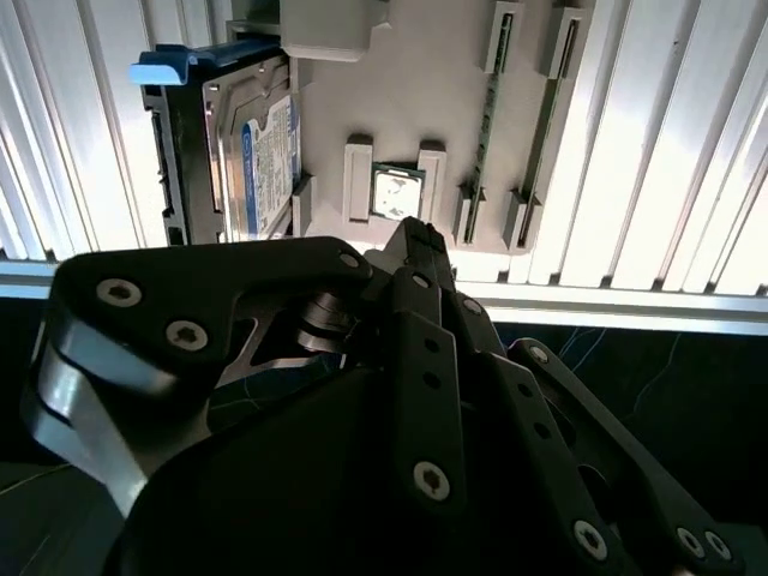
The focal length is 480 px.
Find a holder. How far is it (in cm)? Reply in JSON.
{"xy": [409, 96], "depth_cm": 29.6}
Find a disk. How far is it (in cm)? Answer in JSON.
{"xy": [234, 144], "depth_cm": 18.8}
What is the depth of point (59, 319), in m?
0.071
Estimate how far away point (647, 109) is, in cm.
30.1
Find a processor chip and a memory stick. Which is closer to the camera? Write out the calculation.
Processor chip: at (397, 193), depth ≈ 32.0 cm
Memory stick: at (487, 120), depth ≈ 28.5 cm
Compare the depths: 28.5 < 32.0
Closer to the camera: memory stick
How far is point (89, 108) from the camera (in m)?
0.316
